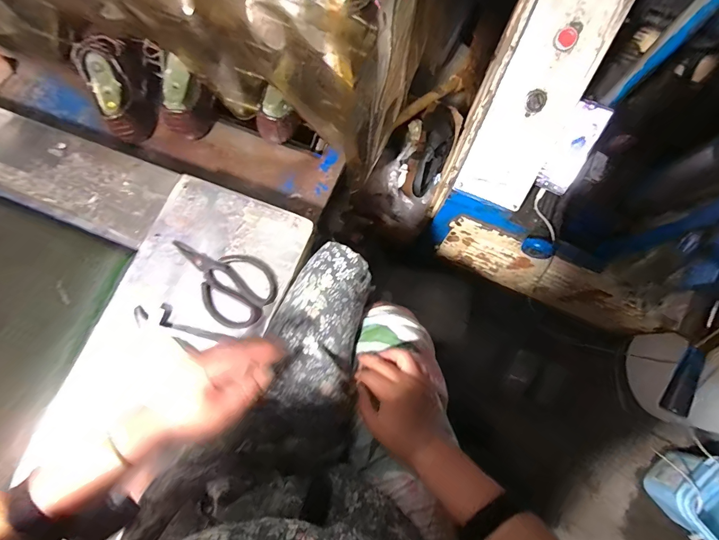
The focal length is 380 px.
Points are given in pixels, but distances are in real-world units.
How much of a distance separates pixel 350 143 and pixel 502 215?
0.325 metres

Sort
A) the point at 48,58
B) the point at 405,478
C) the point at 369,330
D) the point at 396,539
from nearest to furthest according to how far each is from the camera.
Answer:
1. the point at 396,539
2. the point at 405,478
3. the point at 369,330
4. the point at 48,58

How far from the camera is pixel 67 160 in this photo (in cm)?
60.2

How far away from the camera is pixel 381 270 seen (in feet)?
3.687

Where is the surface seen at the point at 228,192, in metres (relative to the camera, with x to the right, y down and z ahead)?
(-0.199, -0.118, 0.573)

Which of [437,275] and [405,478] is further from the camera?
[437,275]

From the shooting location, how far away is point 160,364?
51.8 cm

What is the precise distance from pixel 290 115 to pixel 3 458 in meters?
0.649

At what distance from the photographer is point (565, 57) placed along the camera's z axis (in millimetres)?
590

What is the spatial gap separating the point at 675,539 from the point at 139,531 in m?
1.550

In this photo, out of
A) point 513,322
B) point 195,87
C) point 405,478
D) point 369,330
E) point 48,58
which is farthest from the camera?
point 513,322

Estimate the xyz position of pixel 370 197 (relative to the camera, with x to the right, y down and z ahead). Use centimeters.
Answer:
(3.0, -19.5, 101.6)

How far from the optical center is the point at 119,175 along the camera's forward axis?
592 millimetres

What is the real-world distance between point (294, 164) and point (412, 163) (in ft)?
1.489

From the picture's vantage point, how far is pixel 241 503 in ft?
1.243

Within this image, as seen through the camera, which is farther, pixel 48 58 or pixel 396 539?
pixel 48 58

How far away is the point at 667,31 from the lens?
0.519 metres

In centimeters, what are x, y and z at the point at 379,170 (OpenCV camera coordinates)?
(5.2, -26.2, 100.3)

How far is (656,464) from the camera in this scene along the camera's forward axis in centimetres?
120.4

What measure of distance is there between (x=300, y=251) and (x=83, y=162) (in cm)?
38.0

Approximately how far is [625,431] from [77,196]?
5.157 feet

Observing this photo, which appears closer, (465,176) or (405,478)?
(405,478)

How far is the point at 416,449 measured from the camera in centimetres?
43.0
